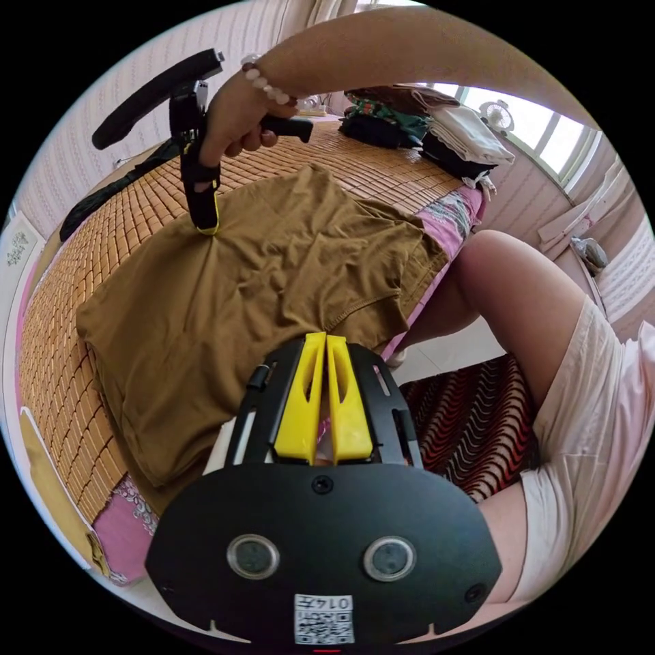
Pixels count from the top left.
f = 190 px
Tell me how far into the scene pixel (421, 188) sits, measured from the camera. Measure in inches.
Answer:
That's 15.7 in.
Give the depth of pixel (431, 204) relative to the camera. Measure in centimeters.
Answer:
Somewhere near 37.4 cm.
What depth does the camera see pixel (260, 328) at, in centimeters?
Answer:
The camera is 19.1 cm from pixel (260, 328).
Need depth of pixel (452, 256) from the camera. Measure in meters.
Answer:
Around 0.354 m.
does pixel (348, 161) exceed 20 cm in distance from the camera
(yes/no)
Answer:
Yes.
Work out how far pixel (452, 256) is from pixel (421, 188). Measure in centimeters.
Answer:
That's roughly 22.9 cm.
